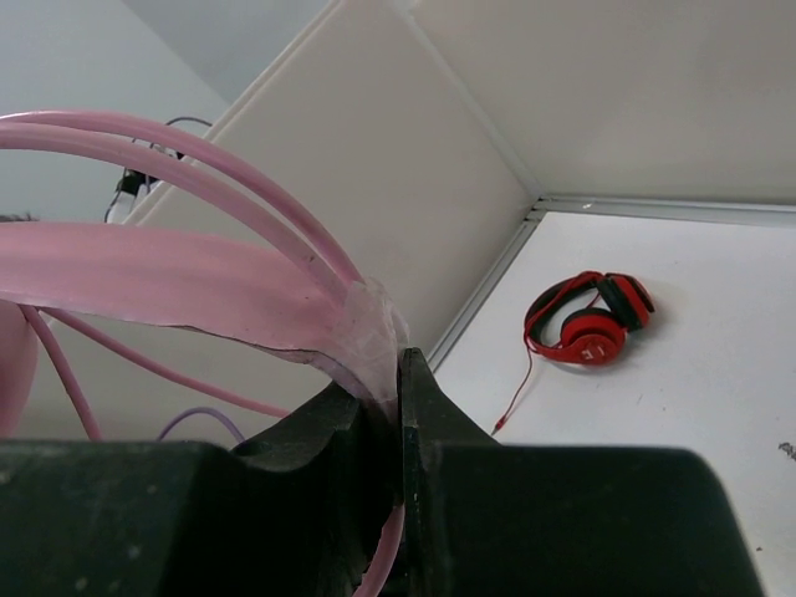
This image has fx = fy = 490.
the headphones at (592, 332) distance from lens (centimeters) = 69
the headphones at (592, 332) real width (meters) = 0.17
